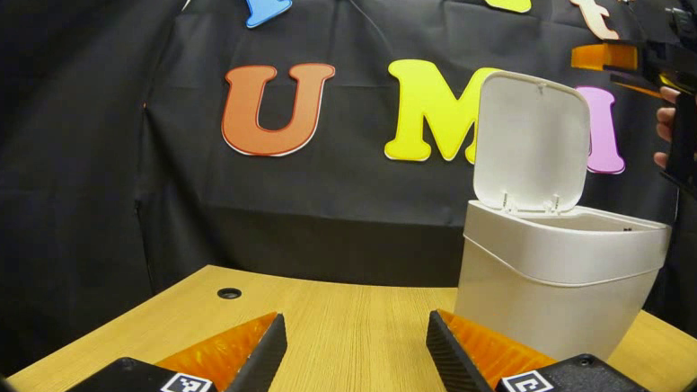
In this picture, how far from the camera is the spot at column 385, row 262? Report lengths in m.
approx. 0.642 m

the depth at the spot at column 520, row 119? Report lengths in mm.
approx. 298 mm

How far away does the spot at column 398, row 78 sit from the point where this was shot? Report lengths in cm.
approx. 62.6 cm

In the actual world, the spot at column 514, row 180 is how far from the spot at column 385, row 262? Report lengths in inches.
approx. 15.8 in

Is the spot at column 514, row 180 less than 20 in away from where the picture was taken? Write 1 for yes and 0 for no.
1

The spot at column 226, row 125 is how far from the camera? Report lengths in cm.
approx. 65.9 cm

